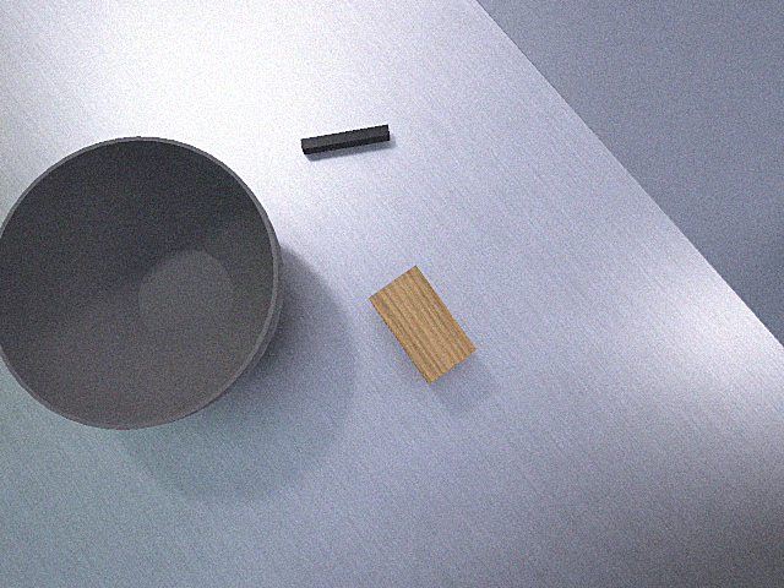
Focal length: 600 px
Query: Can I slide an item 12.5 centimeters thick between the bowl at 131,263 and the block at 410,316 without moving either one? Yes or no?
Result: no
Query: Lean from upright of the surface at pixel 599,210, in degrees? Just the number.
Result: 90
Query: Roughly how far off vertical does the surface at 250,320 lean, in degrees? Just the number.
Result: 48
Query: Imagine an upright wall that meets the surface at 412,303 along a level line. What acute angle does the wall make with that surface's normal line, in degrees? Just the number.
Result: 0
